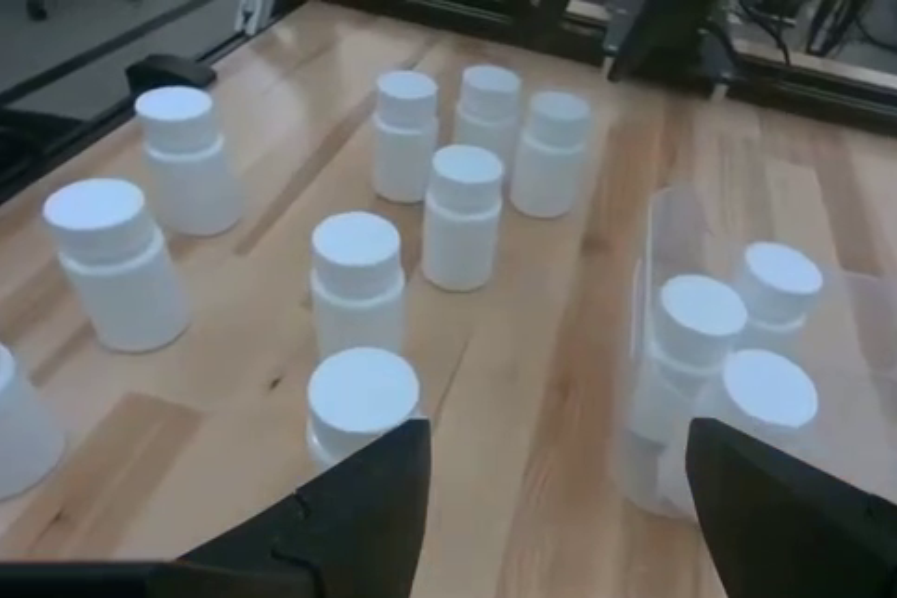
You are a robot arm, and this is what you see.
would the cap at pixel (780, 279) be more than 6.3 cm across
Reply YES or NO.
NO
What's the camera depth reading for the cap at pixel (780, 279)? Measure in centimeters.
26.1 cm
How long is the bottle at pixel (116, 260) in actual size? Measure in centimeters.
7.7 cm
